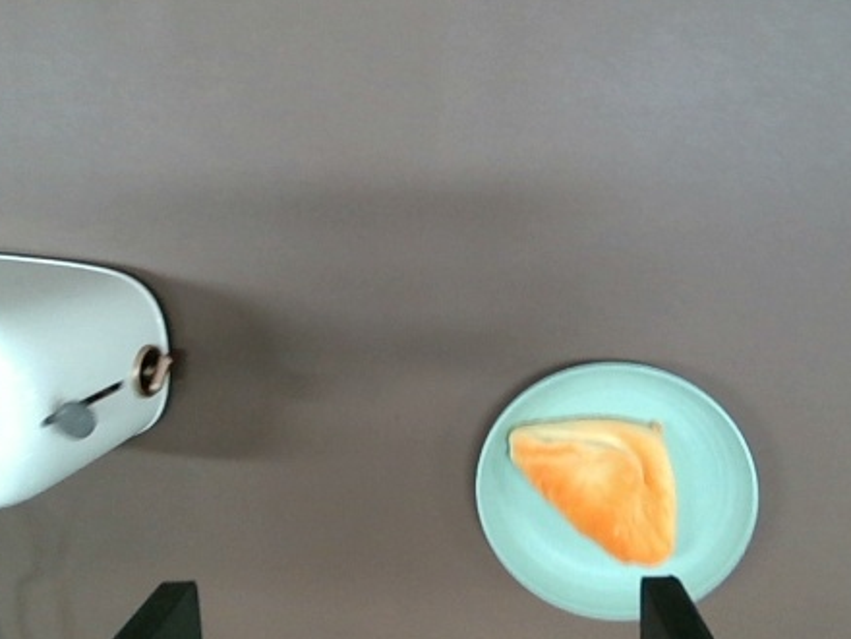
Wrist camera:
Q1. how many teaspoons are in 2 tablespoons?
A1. 6 teaspoons

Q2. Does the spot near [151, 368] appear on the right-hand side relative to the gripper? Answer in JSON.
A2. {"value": false}

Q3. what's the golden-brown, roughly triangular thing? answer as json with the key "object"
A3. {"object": "piece of bread or pastry"}

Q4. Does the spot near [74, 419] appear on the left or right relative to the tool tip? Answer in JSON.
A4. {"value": "left"}

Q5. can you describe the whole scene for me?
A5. the camera is looking down at a plain grey-brown surface with some soft shadows on it. there's some baked food on a round dish at the lower right, and part of a white appliance-like object with a slot, a grey lever and a copper-coloured knob at the left edge. two dark gripper tips poke in along the bottom.

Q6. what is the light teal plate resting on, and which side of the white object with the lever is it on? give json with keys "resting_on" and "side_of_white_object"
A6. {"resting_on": "grey-brown surface", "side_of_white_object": "right"}

